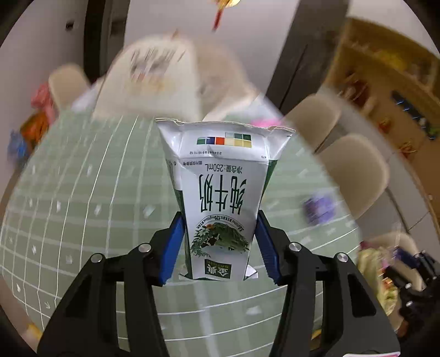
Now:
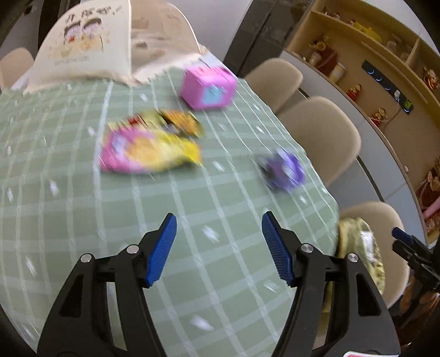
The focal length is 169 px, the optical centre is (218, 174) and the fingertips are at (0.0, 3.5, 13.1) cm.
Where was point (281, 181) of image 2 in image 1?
[316, 217]
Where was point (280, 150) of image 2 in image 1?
[318, 191]
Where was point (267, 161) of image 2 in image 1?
[307, 201]
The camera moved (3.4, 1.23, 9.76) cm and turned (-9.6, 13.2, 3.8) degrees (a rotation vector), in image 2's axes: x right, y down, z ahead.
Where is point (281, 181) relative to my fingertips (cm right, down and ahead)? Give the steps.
Match in image 1: (316, 217)
Lens distortion: too large to triangulate
Estimated depth ≈ 26.4 cm
Right of the camera ≈ 10.3 cm
Down from the camera ≈ 1.1 cm
From the fingertips = (right, down, depth) − fingertips = (10.3, 1.1, 26.4) − (0.0, 3.5, 13.1) = (10.3, -2.4, 13.3) cm
Would the fingertips close on that exact spot? no
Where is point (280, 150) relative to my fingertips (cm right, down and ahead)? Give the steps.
Match in image 1: (318, 191)
Lens distortion: too large to triangulate
Estimated depth ≈ 26.4 cm
Right of the camera ≈ 10.2 cm
Down from the camera ≈ -4.0 cm
From the fingertips = (right, down, depth) − fingertips = (10.2, -4.0, 26.4) − (0.0, 3.5, 13.1) = (10.2, -7.5, 13.3) cm
Would the fingertips close on that exact spot? no
